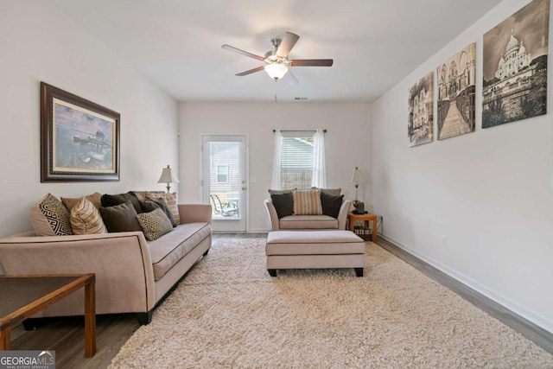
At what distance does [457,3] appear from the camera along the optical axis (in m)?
2.30

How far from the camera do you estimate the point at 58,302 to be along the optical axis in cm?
189

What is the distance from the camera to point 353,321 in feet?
6.54

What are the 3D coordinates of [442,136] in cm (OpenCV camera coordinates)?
(196, -56, 307)

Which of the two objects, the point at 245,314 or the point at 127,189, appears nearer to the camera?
the point at 245,314

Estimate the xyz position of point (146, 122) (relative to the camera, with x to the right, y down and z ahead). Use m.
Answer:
(-2.03, -0.97, 4.06)

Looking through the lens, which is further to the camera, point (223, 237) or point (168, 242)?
point (223, 237)

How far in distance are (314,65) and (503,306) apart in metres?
2.85

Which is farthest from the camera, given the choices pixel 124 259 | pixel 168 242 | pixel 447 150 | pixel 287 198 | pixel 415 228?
pixel 287 198

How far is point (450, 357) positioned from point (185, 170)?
498cm

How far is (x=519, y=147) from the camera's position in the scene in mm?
2111

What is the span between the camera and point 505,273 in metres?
2.26

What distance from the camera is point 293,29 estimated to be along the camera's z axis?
272 centimetres

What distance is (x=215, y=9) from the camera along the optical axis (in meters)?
2.40

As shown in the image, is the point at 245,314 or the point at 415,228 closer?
the point at 245,314

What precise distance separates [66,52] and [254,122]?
10.6 feet

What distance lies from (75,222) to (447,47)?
4162 mm

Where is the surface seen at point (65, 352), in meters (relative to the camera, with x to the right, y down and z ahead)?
(-1.32, 1.05, 1.63)

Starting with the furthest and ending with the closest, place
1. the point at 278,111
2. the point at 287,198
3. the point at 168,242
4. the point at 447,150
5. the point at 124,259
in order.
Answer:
the point at 278,111 > the point at 287,198 > the point at 447,150 > the point at 168,242 > the point at 124,259

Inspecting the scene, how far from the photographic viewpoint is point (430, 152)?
11.0ft

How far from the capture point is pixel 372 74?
12.9 feet

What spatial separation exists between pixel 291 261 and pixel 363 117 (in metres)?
3.72

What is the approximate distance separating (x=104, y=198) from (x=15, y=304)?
164cm
